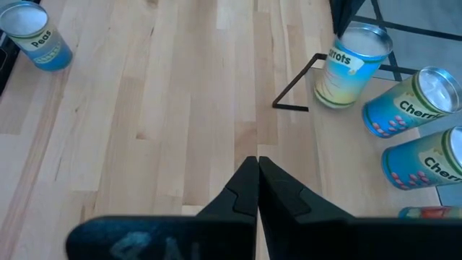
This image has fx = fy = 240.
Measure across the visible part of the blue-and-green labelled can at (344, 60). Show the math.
Physical size ≈ 6.3 cm
Opposite edges: (330, 50), (369, 78)
Size in pixels = √((369 - 330)² + (78 - 50)²) = 48 px
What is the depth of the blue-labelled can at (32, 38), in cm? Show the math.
Physical size ≈ 6.6 cm
Opposite edges: (21, 49), (50, 21)
Size in pixels = √((50 - 21)² + (49 - 21)²) = 40 px
Depth = focal length × physical size / size in pixels = 240 × 6.6 / 40 = 39.6 cm
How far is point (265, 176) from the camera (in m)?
0.082
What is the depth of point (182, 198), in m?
0.416
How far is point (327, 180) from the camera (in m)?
0.327
